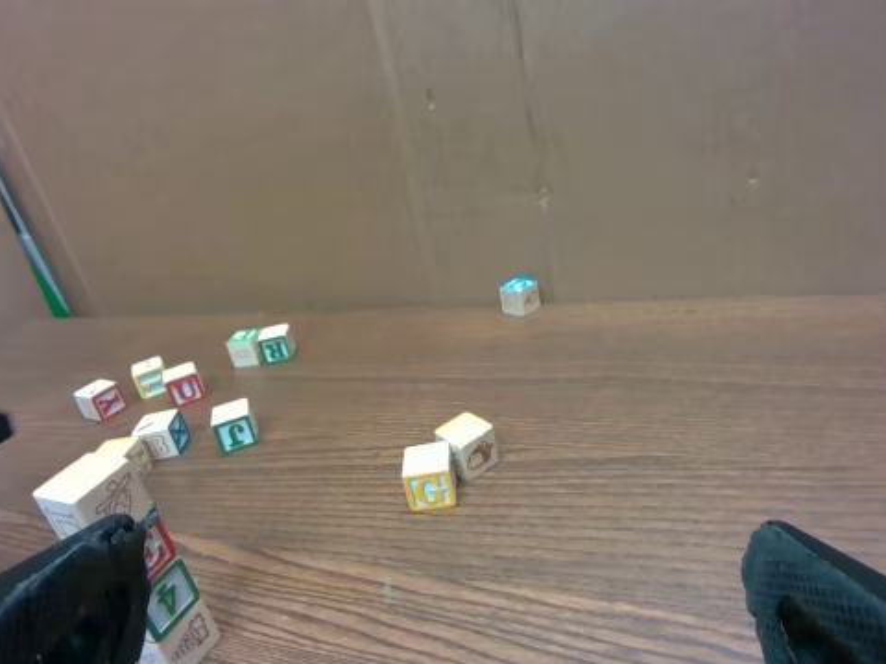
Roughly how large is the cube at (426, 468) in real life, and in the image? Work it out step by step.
Actual size ≈ 4.1 cm
Endpoints: (424, 445), (432, 509)
Apparent size = √((432 - 424)² + (509 - 445)²) = 64 px
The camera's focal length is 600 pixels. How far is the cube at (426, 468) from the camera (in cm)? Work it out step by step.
Depth = focal length · actual size / apparent size = 600 · 4.1 / 64 = 38.4 cm
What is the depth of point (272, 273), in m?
0.780
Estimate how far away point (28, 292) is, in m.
1.012
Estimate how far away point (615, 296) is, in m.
0.622
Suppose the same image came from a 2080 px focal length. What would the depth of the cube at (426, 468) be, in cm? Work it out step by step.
Depth = focal length · actual size / apparent size = 2080 · 4.1 / 64 = 133.2 cm
